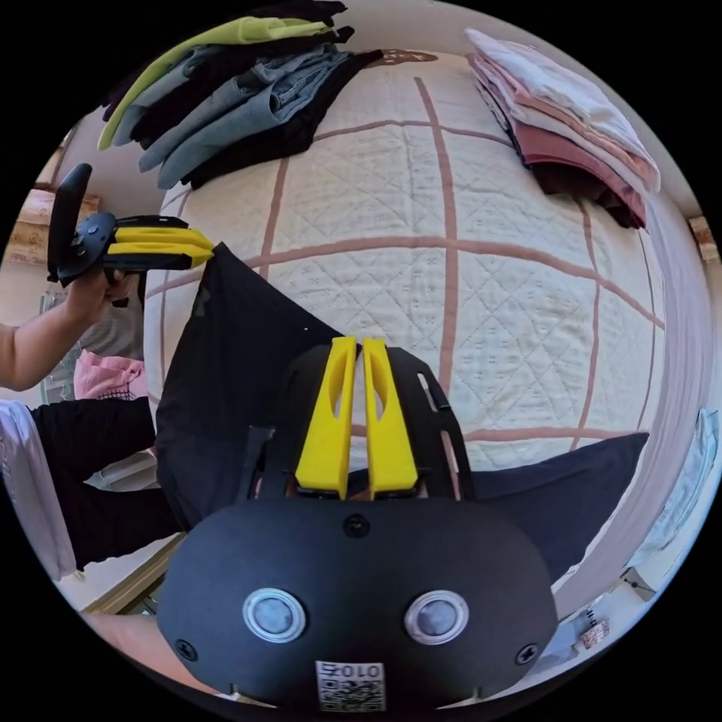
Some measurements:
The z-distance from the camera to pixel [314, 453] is 6.6 cm.
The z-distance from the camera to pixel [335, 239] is 17.4 cm.
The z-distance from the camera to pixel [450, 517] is 4.5 cm.
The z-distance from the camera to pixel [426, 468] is 6.3 cm.
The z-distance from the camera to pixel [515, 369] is 15.9 cm.
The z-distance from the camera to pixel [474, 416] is 16.9 cm.
